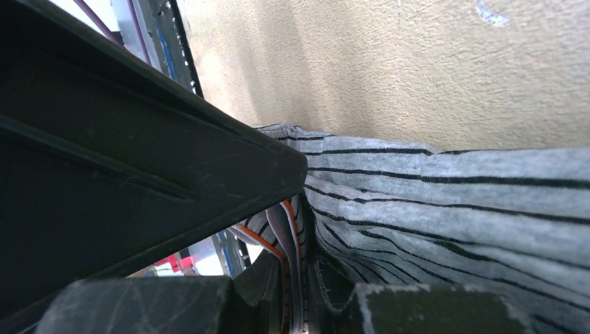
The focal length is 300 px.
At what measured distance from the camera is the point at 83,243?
0.064 metres

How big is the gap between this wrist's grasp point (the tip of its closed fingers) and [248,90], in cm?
9.2

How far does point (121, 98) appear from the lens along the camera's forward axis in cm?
7.1

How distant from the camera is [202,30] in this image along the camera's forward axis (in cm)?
21.3

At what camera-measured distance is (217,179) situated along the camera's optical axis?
0.269 ft

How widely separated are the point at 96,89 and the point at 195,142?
2.5 cm

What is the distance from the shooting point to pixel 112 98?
69 millimetres

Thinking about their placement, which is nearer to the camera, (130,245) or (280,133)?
(130,245)

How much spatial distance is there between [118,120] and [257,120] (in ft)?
0.356

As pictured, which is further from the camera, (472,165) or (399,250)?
(399,250)

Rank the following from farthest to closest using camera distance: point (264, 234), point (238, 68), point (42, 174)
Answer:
point (238, 68) → point (264, 234) → point (42, 174)

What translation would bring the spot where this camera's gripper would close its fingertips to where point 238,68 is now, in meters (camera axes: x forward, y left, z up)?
(0.030, 0.034, 0.096)

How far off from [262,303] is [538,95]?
2.81 inches

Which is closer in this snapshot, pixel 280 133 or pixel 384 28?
pixel 384 28

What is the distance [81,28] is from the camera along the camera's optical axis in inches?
2.31

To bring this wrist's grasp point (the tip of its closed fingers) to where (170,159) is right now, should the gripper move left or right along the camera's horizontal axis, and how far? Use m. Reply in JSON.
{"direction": "left", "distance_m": 0.030}

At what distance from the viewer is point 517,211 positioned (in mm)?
61

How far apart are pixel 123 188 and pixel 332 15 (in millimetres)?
79

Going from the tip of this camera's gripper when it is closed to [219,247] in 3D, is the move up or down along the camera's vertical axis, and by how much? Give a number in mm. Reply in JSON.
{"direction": "down", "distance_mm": 55}

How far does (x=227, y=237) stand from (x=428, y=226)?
28.3 cm

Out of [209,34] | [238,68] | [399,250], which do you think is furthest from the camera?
[209,34]

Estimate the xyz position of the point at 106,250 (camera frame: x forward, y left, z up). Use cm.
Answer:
(6.6, 4.3, -1.8)

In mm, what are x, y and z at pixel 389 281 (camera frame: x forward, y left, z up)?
(102, -30, -38)

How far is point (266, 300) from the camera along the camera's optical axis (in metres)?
0.075

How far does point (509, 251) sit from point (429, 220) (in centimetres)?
1.9

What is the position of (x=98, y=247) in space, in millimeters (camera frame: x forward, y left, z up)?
(66, 44, -17)

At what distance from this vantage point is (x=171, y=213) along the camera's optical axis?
7.4 centimetres
